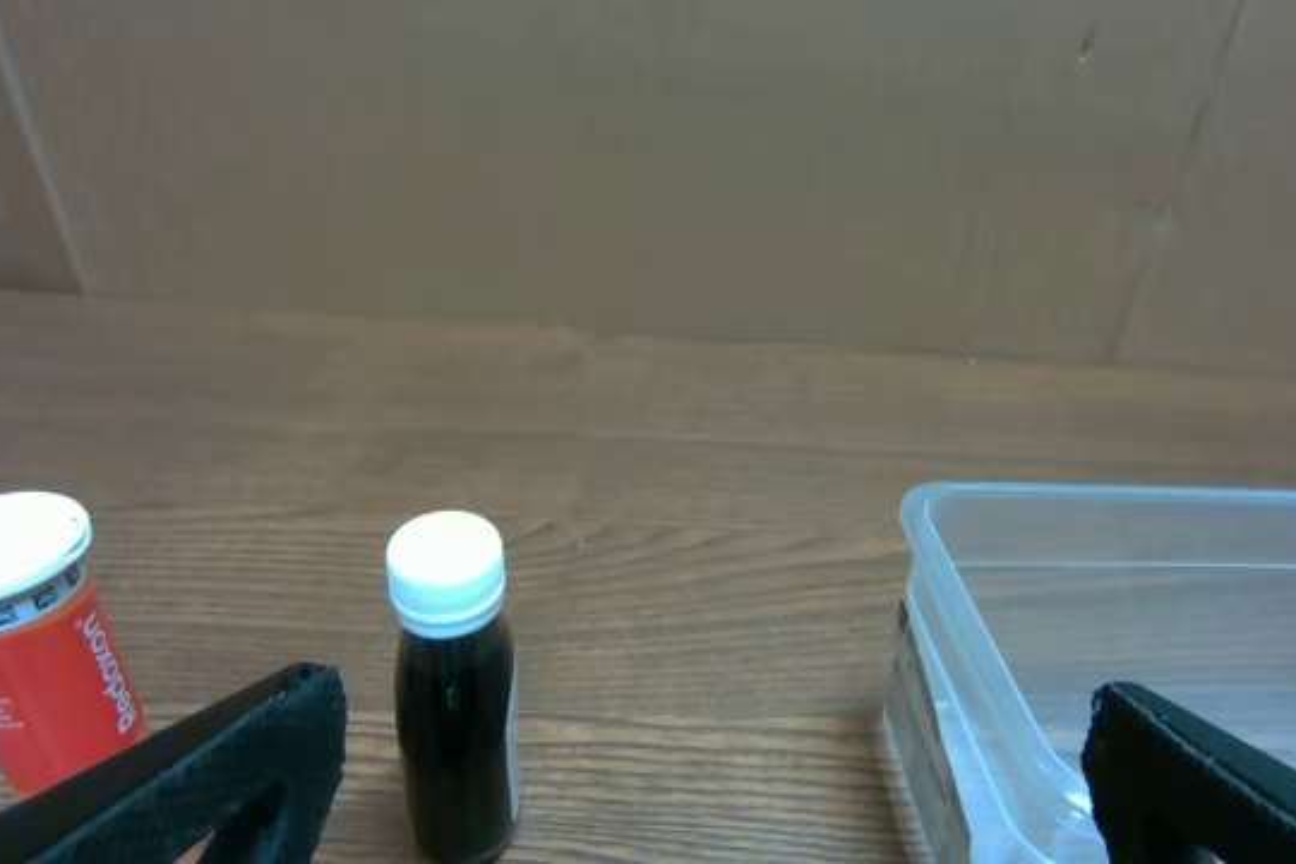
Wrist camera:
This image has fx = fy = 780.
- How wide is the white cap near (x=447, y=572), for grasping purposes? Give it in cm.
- 2.9 centimetres.
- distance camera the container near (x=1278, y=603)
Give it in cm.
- 35.5 centimetres.
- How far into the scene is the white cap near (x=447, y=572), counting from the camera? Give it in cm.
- 19.6 centimetres.
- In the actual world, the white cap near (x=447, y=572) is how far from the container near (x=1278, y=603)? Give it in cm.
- 36.6 centimetres.
